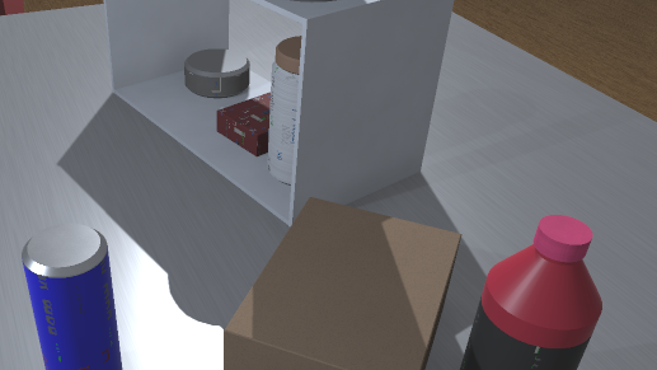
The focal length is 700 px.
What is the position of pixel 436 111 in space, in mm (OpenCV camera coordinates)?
(133, -92, 920)

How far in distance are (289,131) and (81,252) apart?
31.6 cm

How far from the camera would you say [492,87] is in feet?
3.257

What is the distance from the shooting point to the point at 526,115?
3.046 feet

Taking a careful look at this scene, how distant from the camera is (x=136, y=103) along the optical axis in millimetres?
866

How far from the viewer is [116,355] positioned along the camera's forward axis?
468 mm

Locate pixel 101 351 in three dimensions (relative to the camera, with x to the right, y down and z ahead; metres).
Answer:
(-0.151, 0.110, 0.448)

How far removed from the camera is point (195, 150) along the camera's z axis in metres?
0.781

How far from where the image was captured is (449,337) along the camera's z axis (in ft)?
1.896

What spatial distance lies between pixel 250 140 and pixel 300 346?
1.221 feet

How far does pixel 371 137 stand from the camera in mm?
703

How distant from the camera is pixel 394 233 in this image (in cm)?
55.5

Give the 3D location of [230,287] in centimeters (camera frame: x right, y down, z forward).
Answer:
(-8.5, 8.9, 60.1)

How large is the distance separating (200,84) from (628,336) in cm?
55.1

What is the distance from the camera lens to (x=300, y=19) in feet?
1.898
